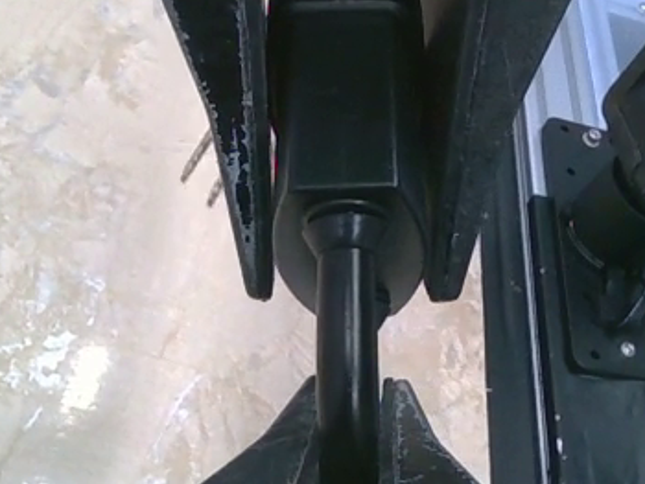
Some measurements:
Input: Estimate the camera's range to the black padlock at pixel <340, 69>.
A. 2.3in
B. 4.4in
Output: B. 4.4in
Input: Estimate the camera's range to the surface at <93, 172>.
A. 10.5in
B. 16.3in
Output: B. 16.3in
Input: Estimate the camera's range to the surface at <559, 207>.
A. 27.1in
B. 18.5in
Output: B. 18.5in
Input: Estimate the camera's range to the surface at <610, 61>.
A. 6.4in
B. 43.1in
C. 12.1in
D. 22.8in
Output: D. 22.8in
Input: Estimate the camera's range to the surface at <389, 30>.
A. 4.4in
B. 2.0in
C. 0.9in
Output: A. 4.4in
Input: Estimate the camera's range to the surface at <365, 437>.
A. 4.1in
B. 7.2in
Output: A. 4.1in
